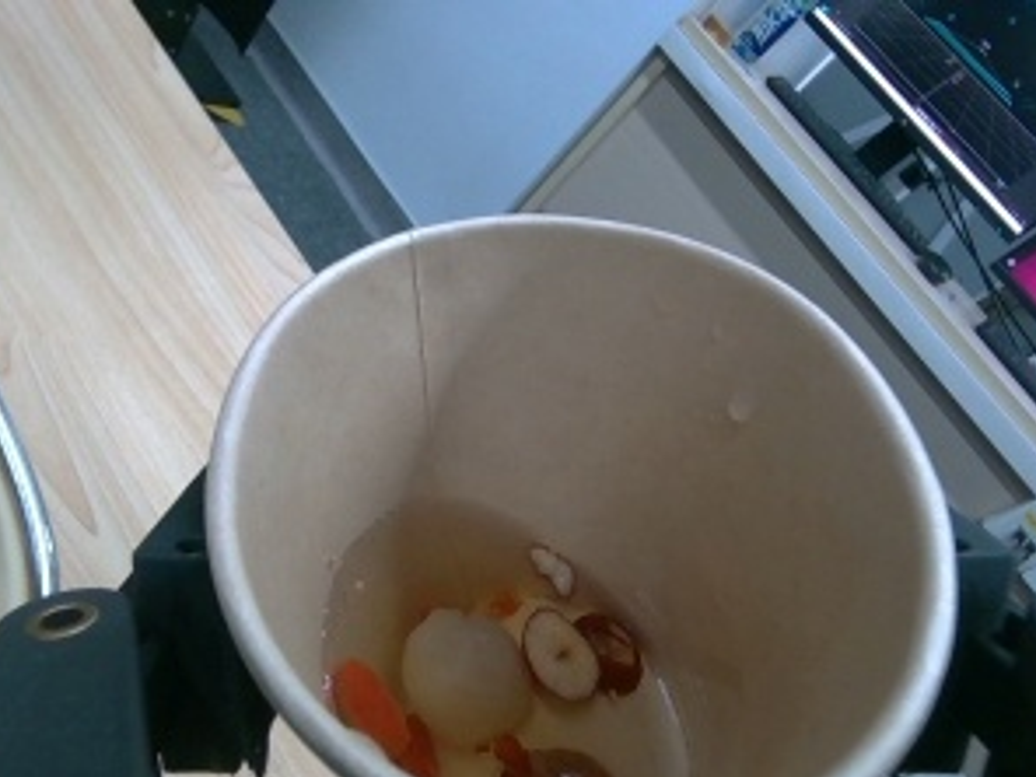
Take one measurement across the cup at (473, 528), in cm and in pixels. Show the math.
Physical size ≈ 6.7 cm
Endpoints: (208, 528), (946, 528)
Apparent size = 946 - 208 = 738 px
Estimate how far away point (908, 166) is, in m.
1.557
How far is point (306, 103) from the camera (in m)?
1.712
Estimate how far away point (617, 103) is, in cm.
134.7
